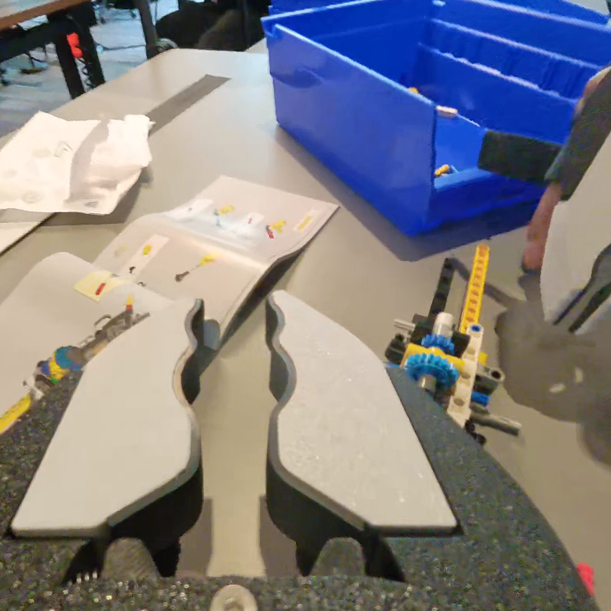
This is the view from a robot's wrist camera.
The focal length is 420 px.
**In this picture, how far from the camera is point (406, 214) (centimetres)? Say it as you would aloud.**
thirty-four centimetres

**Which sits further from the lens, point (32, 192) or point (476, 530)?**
point (32, 192)

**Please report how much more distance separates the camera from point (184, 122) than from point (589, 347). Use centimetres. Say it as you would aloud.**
twenty-four centimetres

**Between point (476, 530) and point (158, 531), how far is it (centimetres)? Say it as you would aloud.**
five centimetres

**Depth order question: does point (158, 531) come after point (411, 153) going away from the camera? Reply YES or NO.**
NO

